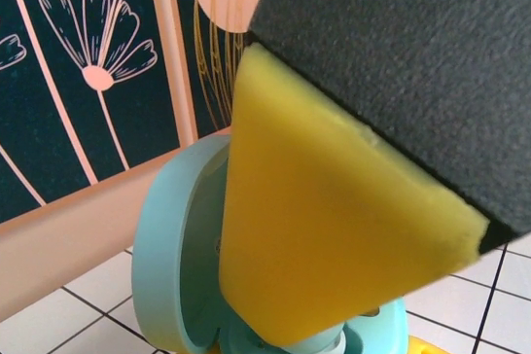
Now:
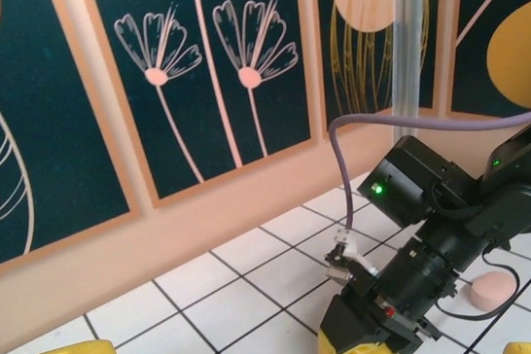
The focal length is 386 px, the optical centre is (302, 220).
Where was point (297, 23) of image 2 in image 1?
[153, 18]
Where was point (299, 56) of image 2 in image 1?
[158, 56]
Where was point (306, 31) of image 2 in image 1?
[165, 27]
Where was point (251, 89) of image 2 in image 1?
[101, 92]
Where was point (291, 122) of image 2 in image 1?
[155, 129]
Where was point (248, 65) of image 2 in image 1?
[94, 63]
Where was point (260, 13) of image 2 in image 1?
[104, 2]
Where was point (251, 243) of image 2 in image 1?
[116, 272]
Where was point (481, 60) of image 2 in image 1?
hidden
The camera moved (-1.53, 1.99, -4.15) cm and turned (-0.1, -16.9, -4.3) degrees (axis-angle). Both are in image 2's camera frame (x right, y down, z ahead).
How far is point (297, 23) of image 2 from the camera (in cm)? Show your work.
In image 1: (153, 18)
Lens distortion: small
With the camera's turn undone = (153, 18) rotated by (0.1, 16.9, 4.3) degrees = (288, 23)
Parallax in x = 288 - 297 = -9 px, too small to triangulate
Depth by eye ≈ 62.8 cm
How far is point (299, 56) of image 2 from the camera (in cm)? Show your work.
In image 1: (158, 56)
Lens distortion: small
With the camera's turn undone = (158, 56) rotated by (0.1, 16.9, 4.3) degrees = (290, 59)
Parallax in x = 290 - 299 = -9 px, too small to triangulate
Depth by eye ≈ 65.0 cm
